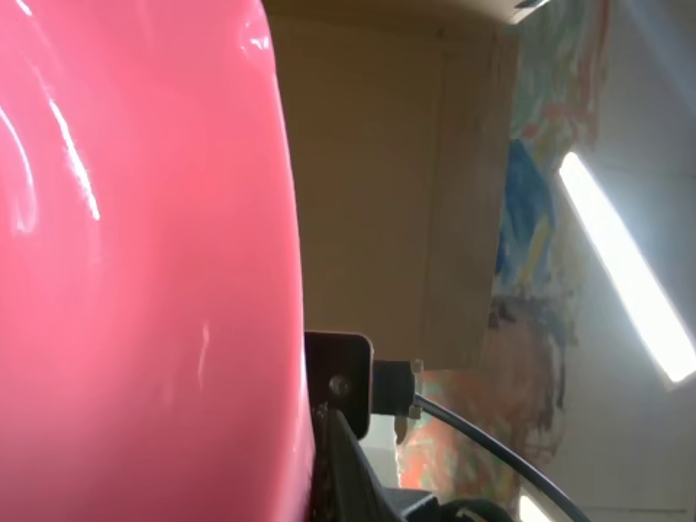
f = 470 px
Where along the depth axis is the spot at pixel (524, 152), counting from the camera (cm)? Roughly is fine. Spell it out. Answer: Two hundred fifty-five centimetres
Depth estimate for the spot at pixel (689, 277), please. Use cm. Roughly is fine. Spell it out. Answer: Two hundred thirty-six centimetres
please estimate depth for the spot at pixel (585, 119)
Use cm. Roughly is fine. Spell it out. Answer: Two hundred forty-seven centimetres
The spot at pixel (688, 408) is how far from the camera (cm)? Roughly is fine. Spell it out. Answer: Two hundred forty-one centimetres
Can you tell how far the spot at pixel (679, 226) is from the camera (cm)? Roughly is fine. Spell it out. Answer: Two hundred thirty-six centimetres
